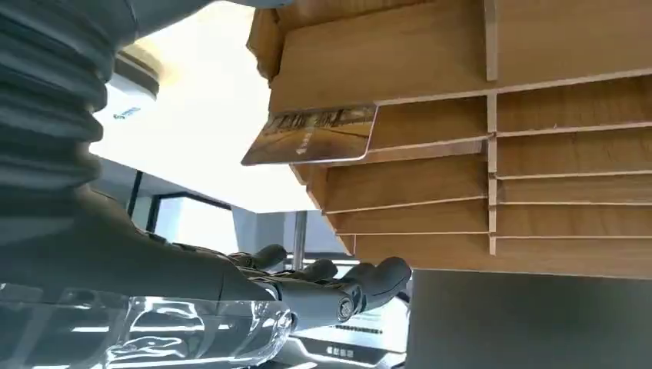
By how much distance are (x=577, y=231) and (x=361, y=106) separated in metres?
0.141

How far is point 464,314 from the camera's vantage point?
10.08 inches

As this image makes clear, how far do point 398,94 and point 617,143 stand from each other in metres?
0.101

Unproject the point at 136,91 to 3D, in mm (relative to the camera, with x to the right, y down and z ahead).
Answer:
(-146, -74, 255)

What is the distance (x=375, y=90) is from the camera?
0.471ft

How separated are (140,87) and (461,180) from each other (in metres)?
0.241

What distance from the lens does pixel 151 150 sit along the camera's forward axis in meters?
0.435

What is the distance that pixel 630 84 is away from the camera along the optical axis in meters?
0.131

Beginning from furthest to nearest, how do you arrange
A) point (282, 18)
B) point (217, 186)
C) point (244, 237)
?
1. point (244, 237)
2. point (217, 186)
3. point (282, 18)

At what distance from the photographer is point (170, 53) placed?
0.806ft

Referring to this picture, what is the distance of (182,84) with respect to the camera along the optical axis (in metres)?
0.284

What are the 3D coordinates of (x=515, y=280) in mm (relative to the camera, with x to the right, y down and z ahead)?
(143, 70, 250)

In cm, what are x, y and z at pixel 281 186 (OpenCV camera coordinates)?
(-7.4, -0.1, 54.9)

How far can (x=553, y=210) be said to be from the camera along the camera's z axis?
18.8 cm

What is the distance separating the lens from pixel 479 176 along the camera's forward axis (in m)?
0.179

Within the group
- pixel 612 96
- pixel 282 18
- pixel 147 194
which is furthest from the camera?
pixel 147 194

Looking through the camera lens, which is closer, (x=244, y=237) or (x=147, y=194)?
(x=244, y=237)

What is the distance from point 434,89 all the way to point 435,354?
0.693ft

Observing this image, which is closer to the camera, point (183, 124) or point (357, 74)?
point (357, 74)

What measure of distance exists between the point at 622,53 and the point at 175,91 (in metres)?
0.299

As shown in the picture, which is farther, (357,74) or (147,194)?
(147,194)

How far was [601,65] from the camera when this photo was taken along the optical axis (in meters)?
0.113

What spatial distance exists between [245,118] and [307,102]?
0.632ft
